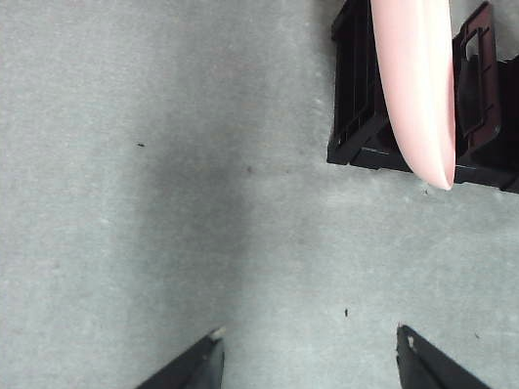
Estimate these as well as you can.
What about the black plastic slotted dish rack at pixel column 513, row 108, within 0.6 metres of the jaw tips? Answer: Yes.
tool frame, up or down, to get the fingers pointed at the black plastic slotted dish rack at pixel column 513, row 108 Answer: Up.
